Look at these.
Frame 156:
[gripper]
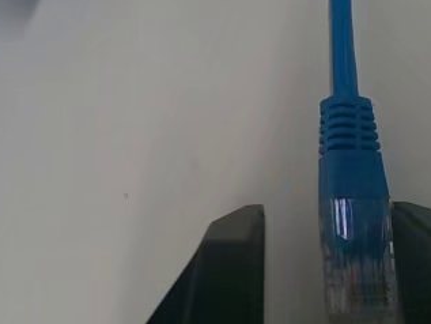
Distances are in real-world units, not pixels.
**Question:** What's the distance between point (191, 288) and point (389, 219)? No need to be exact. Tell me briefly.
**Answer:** Looks like 4 cm.

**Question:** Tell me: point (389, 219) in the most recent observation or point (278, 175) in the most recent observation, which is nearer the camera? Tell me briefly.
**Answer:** Should be point (389, 219) in the most recent observation.

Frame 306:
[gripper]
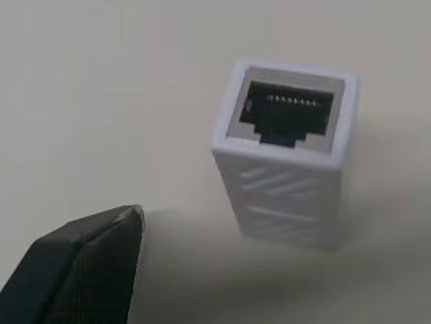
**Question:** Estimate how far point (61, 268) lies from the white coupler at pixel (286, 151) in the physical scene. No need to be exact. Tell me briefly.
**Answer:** Straight line: 3 cm.

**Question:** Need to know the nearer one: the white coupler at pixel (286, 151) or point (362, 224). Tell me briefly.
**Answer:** The white coupler at pixel (286, 151) is the nearer one.

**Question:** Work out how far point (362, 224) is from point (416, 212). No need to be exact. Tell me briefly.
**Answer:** About 1 cm.

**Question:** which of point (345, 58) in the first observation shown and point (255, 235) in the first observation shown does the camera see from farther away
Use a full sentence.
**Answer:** The farther one is point (345, 58) in the first observation shown.

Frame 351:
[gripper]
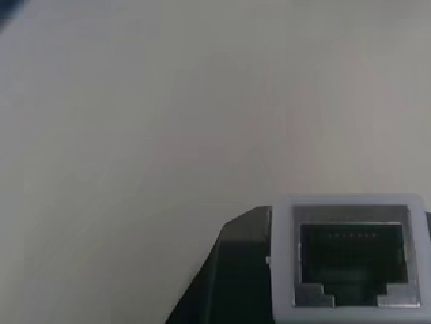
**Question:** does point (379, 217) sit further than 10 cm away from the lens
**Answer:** no

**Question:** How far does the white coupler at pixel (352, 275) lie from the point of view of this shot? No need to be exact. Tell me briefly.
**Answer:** Maybe 7 cm.

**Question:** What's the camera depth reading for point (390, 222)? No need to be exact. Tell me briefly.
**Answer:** About 7 cm from the camera.

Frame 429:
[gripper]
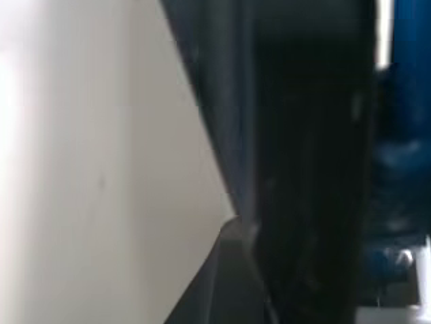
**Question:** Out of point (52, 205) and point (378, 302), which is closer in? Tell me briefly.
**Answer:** That would be point (378, 302).

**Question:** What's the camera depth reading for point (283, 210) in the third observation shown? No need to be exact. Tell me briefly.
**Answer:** It's about 8 cm away.

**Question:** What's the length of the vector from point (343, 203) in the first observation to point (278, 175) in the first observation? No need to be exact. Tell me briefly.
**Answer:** Estimated: 2 cm.

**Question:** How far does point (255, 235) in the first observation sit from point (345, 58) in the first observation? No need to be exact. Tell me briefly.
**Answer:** Just about 4 cm.

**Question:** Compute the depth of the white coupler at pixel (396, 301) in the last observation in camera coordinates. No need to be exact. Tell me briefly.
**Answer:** 7 cm from the camera.

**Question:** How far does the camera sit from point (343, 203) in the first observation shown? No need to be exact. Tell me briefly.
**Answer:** Looks like 9 cm.

